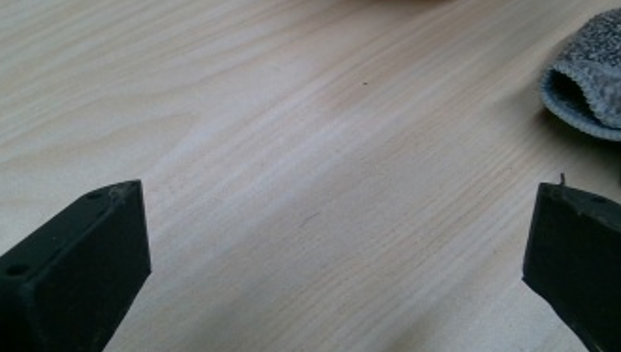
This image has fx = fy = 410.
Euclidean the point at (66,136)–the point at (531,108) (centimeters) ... 18
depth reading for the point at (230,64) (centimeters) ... 17
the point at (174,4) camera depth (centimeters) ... 18
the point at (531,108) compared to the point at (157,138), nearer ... point at (157,138)
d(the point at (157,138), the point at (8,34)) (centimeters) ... 9
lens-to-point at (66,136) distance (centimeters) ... 14
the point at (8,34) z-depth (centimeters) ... 17
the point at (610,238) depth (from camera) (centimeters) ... 7
